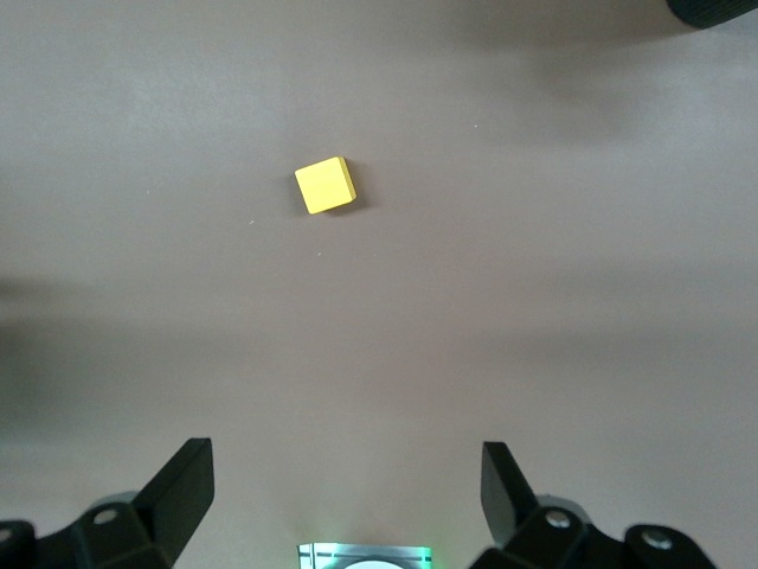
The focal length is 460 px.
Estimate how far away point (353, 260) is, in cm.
55.8
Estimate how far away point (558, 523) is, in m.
0.102
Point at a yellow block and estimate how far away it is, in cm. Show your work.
Pixel: (325, 183)
Endpoints: (303, 193), (350, 177)
Size in the image = √((350 - 303)² + (193 - 177)²) = 50 px
True size ≈ 5.4 cm
Depth = focal length × true size / size in the image = 460 × 5.4 / 50 = 49.7 cm
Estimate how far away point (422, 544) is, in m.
0.659
